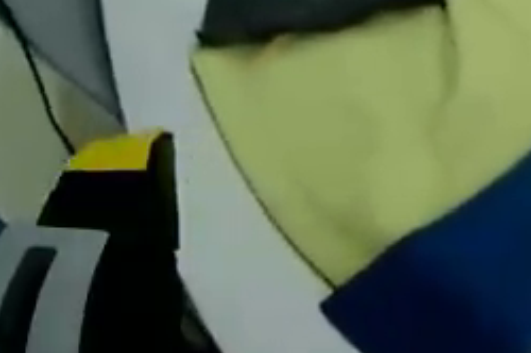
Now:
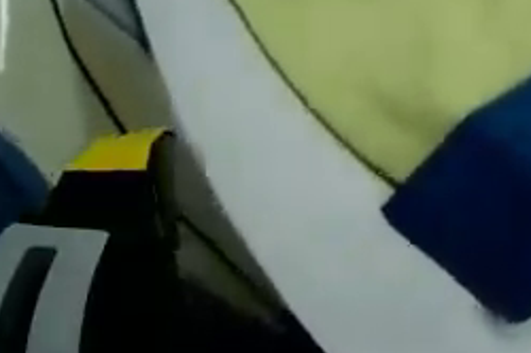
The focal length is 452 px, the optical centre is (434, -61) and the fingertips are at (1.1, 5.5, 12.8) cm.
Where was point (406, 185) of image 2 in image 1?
[343, 289]
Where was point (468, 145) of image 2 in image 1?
[400, 265]
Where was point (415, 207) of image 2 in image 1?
[349, 308]
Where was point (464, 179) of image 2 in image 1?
[395, 293]
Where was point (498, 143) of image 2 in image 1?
[428, 267]
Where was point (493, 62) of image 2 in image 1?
[437, 181]
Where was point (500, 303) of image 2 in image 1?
out of view
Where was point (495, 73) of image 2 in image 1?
[438, 193]
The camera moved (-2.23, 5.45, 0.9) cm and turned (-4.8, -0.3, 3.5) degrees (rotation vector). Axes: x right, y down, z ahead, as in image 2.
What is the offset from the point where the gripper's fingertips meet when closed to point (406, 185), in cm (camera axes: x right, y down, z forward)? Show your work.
Match in image 1: (343, 289)
Lens distortion: too large to triangulate
Depth ≈ 18.2 cm
Right of the camera ≈ -1.3 cm
Down from the camera ≈ 11.1 cm
From the fingertips = (right, down, depth) − fingertips = (-1.3, 11.1, 18.2) − (1.1, 5.5, 12.8) = (-2.4, 5.6, 5.4) cm
Would closing now pinch that exact spot? no
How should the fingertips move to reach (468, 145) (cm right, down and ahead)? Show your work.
Match in image 1: (400, 265)
Lens distortion: too large to triangulate
Depth ≈ 18.5 cm
Right of the camera ≈ 1.5 cm
Down from the camera ≈ 9.1 cm
From the fingertips = (right, down, depth) − fingertips = (1.5, 9.1, 18.5) − (1.1, 5.5, 12.8) = (0.4, 3.6, 5.7) cm
Would closing now pinch that exact spot? no
